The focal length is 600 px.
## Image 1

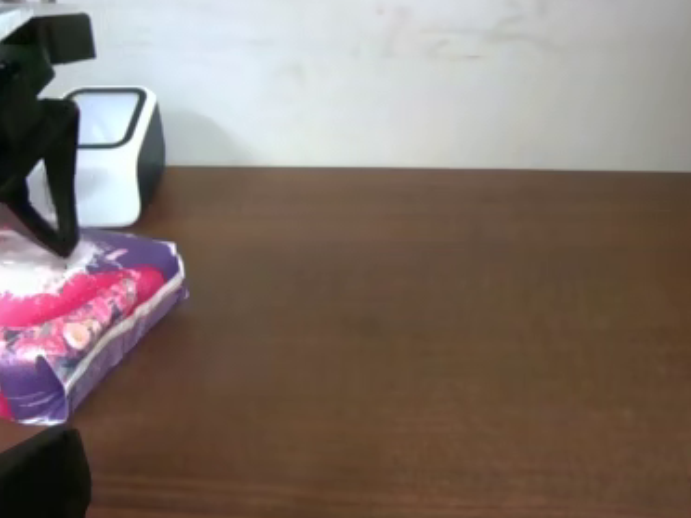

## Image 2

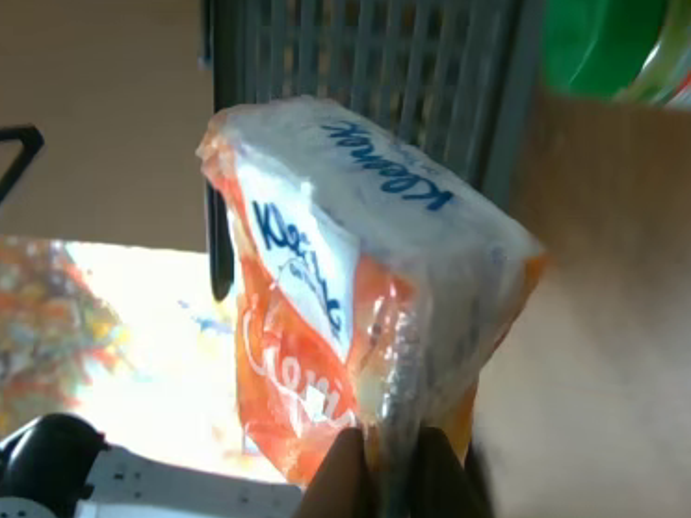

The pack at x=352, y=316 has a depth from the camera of 94 mm.
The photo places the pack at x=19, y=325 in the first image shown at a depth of 319 mm.
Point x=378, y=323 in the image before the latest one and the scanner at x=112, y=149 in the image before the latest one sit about 275 mm from each other.
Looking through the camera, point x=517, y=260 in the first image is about 460 mm away.
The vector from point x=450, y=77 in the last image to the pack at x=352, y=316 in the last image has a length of 468 mm.
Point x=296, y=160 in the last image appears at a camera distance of 111 mm.
